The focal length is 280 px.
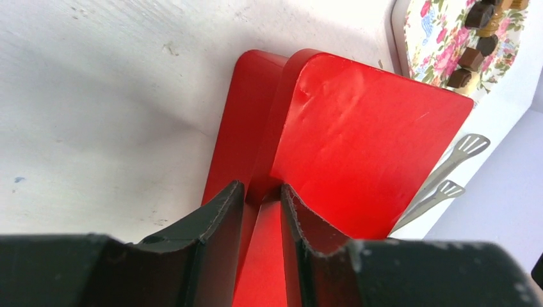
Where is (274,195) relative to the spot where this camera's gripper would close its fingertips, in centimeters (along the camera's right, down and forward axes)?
(0.7, 0.3, -0.7)

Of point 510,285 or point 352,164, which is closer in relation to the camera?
point 510,285

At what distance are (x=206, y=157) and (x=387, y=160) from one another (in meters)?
0.13

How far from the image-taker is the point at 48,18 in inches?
4.32

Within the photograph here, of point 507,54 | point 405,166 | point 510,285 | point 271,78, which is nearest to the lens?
point 510,285

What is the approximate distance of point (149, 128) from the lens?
15.8cm

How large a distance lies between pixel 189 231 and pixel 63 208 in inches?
4.58

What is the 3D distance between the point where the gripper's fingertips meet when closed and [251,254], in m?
0.04

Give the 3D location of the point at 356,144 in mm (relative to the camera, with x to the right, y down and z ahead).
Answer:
(52, -8, 164)

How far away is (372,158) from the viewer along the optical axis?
0.595 ft

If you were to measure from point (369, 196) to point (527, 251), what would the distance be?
77.5 centimetres

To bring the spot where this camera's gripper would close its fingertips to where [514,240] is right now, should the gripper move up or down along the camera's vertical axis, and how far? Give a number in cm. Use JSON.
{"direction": "down", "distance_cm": 19.8}

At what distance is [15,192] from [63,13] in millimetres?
89

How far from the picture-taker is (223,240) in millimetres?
99

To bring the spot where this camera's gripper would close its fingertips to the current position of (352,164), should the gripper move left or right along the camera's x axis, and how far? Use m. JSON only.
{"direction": "right", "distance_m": 0.056}

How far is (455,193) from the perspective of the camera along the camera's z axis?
0.59m

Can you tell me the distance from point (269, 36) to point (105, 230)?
0.16 m

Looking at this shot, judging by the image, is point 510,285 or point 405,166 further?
point 405,166

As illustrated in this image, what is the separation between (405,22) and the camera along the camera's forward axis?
0.759 ft

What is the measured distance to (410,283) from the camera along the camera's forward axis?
0.099ft

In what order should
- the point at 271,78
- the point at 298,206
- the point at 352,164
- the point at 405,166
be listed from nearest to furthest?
the point at 298,206 < the point at 271,78 < the point at 352,164 < the point at 405,166

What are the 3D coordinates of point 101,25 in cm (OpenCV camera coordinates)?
(-7.4, -5.8, 12.1)

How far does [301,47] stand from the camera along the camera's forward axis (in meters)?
0.19

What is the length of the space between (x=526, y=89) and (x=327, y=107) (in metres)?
0.75

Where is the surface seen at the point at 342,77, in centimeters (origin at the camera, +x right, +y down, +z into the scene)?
(3.5, -3.9, 13.3)

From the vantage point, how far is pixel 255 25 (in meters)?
0.16
